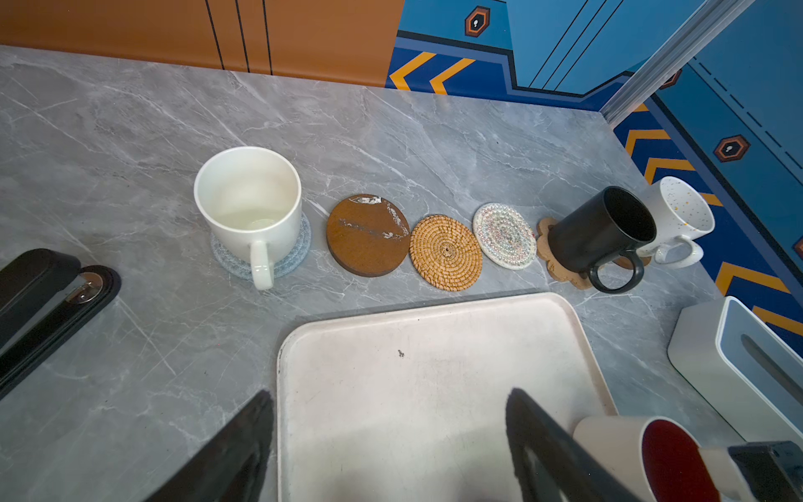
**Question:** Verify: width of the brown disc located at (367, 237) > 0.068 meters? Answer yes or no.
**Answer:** Yes.

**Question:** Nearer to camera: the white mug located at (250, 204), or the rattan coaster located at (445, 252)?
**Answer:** The white mug.

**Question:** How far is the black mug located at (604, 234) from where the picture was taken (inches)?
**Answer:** 14 inches.

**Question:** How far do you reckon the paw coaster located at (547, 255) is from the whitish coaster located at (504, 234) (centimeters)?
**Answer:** 7 centimeters.

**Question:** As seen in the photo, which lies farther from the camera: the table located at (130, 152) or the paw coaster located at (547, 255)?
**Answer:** The paw coaster.

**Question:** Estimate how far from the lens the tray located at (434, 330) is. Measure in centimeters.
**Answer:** 34 centimeters.

